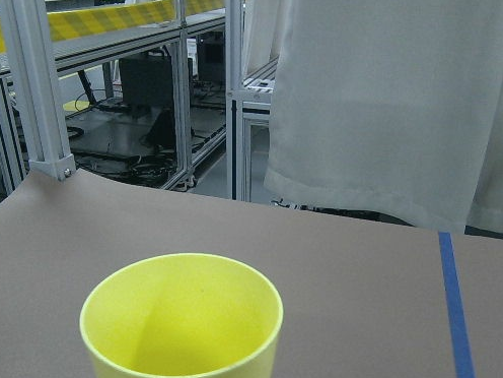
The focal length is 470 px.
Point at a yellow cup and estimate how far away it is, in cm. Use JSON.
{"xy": [180, 329], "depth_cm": 23.1}
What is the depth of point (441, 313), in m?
0.328
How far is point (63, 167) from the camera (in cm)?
48.6
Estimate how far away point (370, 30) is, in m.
0.883
